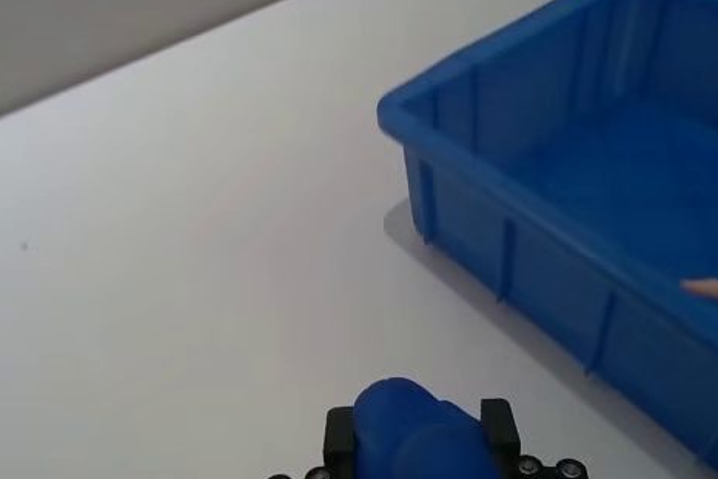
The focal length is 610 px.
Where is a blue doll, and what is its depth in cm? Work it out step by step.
Location: (418, 465)
Endpoints: (354, 467), (498, 463)
Apparent size = sqrt((498 - 354)^2 + (467 - 463)^2) = 144 px
Real size ≈ 3.5 cm
Depth = focal length * real size / apparent size = 610 * 3.5 / 144 = 14.8 cm
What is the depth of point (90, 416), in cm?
24.2
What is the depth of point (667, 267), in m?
0.26
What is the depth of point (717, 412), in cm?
18.4
